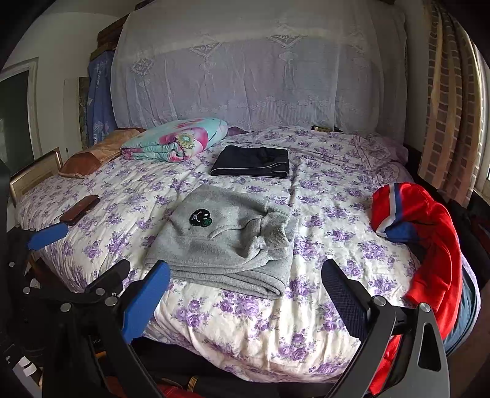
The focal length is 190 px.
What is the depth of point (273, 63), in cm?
75.6
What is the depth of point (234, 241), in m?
0.306
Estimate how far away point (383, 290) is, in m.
0.244
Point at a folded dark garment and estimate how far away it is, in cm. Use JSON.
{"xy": [251, 165], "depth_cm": 65.2}
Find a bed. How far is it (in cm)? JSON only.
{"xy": [306, 343], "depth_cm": 20.3}
